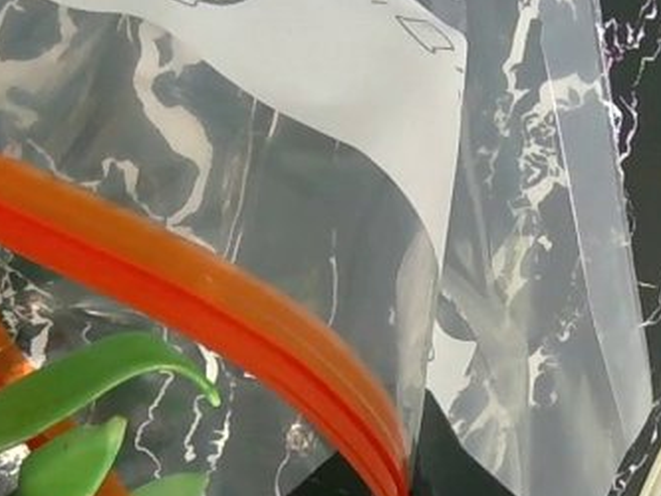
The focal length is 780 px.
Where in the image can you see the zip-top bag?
(523,118)

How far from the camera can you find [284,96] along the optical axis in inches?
9.51

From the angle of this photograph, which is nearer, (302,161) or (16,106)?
(16,106)

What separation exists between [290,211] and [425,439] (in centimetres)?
14.9

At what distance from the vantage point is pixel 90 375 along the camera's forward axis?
0.193 metres

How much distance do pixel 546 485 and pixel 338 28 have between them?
0.219 meters

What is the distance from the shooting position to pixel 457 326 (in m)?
0.296

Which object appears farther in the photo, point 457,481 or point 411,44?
point 411,44

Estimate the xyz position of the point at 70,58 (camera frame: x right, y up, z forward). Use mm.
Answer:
(-71, 51, 224)

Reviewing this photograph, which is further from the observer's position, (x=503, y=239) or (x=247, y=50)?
(x=503, y=239)

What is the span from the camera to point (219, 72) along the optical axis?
236mm

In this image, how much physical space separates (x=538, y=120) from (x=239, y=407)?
151mm

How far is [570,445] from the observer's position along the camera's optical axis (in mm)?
337

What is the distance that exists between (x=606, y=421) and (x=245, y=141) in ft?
0.698

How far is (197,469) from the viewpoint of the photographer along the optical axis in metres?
0.270

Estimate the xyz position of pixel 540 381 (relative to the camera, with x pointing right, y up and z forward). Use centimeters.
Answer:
(8.9, -5.7, 32.0)

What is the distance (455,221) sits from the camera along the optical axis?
284mm

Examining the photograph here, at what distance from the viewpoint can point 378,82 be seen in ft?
0.819

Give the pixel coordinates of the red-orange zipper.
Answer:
(165, 266)
